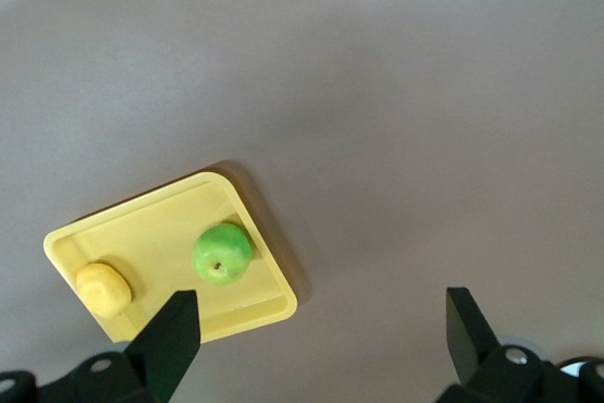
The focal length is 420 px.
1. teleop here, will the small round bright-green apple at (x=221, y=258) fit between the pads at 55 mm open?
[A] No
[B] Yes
A
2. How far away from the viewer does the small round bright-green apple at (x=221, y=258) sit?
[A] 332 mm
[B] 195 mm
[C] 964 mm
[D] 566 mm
D
